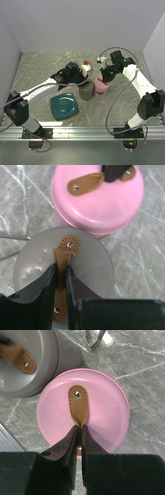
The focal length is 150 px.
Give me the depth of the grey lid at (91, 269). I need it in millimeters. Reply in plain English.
Approximately 153 millimetres.
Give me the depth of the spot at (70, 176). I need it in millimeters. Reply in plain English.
Approximately 164 millimetres.
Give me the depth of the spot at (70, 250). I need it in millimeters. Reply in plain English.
Approximately 151 millimetres.
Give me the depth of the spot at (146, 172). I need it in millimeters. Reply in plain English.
Approximately 371 millimetres.
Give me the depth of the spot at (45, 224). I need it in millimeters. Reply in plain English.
Approximately 317 millimetres.
